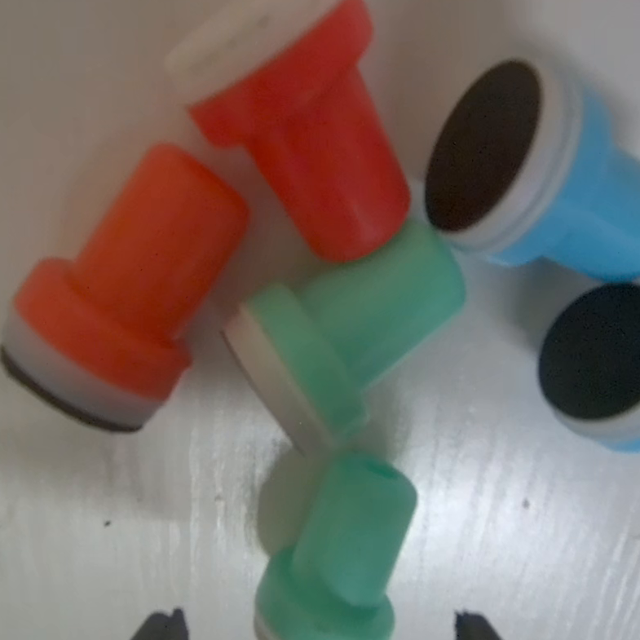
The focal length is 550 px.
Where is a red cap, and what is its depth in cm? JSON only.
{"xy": [100, 309], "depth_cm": 7.4}
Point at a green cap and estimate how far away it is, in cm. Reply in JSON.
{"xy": [323, 608], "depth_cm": 9.8}
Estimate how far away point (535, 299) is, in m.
0.102
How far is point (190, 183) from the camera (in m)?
0.076
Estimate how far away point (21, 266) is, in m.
0.092
